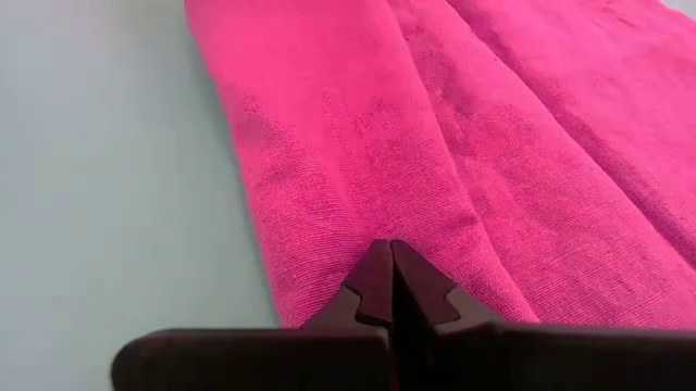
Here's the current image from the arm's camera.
[request] Work out how far the spot at pixel column 657, row 75 is from the camera's viewpoint.
(1) 8.1 cm (2) 16.2 cm (3) 4.0 cm
[reply] (2)
[request] Estimate depth: the spot at pixel column 417, row 148.
(1) 12.8 cm (2) 6.3 cm (3) 1.5 cm (4) 3.1 cm
[reply] (1)
[request] For the spot at pixel column 629, row 212 and the spot at pixel column 511, row 66, which is farther from the camera?
(1) the spot at pixel column 511, row 66 (2) the spot at pixel column 629, row 212
[reply] (1)
[request] Tell me: the spot at pixel column 29, row 129 or the spot at pixel column 462, row 241, which is nearer the camera?
(1) the spot at pixel column 29, row 129 (2) the spot at pixel column 462, row 241
[reply] (2)
[request] Can you tell how far the spot at pixel column 20, row 285 is from the camera?
(1) 6.8 cm (2) 11.7 cm (3) 4.0 cm (4) 2.3 cm
[reply] (2)
[request] How far does the spot at pixel column 462, row 241 sit from the spot at pixel column 29, row 129?
(1) 35.2 cm (2) 17.2 cm (3) 24.6 cm
[reply] (2)
